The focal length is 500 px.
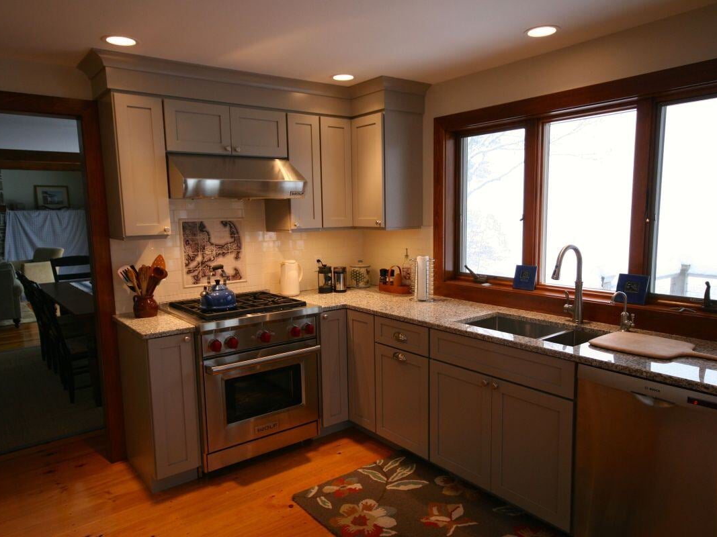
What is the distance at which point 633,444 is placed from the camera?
196 centimetres

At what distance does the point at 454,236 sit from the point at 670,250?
1.40 meters

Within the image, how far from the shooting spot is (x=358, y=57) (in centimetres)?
288

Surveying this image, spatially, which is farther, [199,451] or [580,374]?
[199,451]

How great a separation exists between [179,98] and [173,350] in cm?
147

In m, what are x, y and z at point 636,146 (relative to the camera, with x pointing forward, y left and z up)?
(2.53, -1.41, 0.62)

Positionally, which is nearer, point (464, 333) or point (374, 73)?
point (464, 333)

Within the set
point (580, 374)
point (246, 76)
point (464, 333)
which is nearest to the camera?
point (580, 374)

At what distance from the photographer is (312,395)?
10.6 feet

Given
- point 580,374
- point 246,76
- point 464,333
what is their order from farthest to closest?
1. point 246,76
2. point 464,333
3. point 580,374

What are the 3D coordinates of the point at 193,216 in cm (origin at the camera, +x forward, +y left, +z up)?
(338, 110, 35)

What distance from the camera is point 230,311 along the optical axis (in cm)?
296

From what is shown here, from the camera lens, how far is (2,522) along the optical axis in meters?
2.56

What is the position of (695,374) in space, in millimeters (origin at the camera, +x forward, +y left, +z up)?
(1837, -1240, -389)

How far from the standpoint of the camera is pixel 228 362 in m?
2.85

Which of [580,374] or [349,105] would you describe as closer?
[580,374]

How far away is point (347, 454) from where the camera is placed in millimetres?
3190

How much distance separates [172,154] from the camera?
3002 millimetres

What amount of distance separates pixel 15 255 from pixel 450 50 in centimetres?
923

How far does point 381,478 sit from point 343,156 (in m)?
2.19

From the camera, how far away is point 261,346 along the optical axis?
9.76 feet

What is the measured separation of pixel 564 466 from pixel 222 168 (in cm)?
244

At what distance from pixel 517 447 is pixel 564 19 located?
2015 mm
